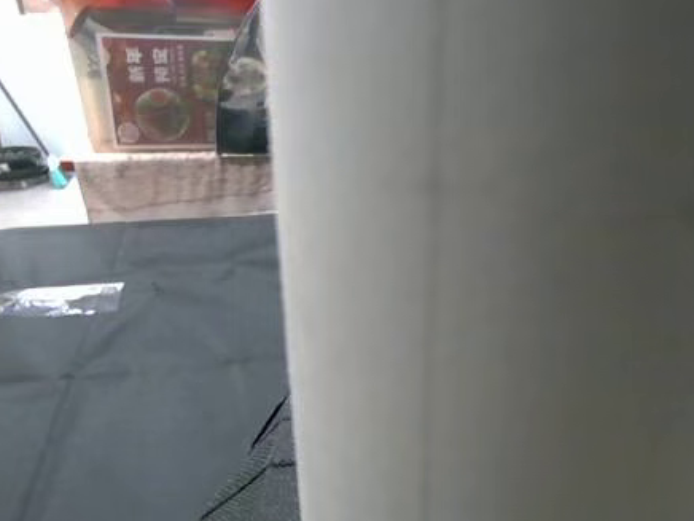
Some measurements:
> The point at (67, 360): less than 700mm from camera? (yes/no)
Yes.
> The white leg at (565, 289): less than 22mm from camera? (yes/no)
No.
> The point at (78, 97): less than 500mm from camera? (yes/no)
No.
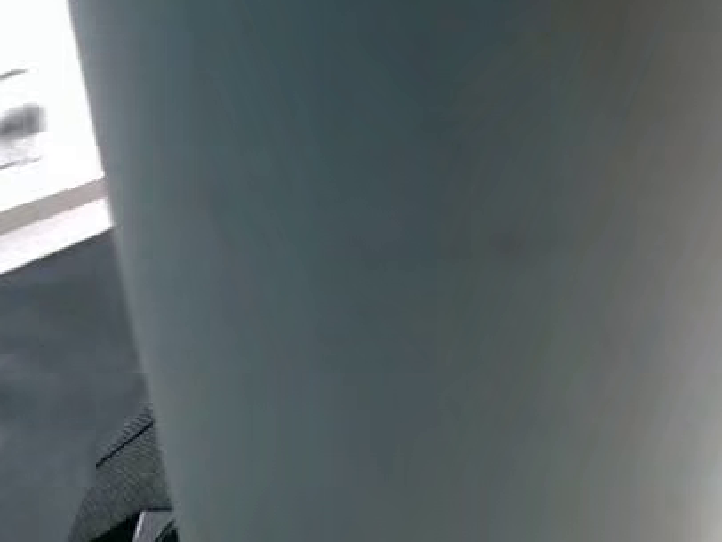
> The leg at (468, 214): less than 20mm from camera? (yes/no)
No.
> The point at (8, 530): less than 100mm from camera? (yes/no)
No.
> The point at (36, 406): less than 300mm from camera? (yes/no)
No.
